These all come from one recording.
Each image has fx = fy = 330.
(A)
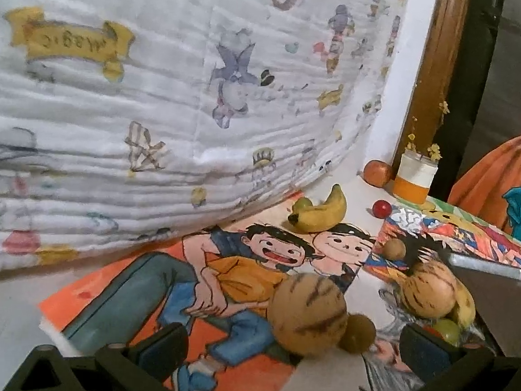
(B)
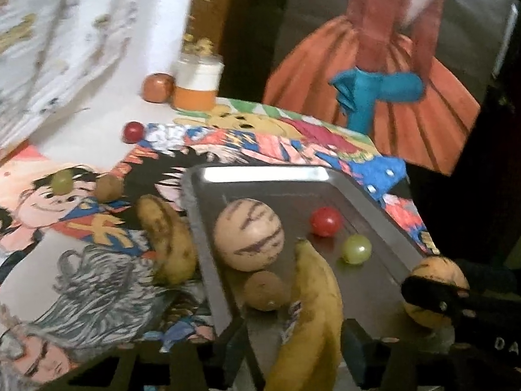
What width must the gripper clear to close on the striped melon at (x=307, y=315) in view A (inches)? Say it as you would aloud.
Two inches.
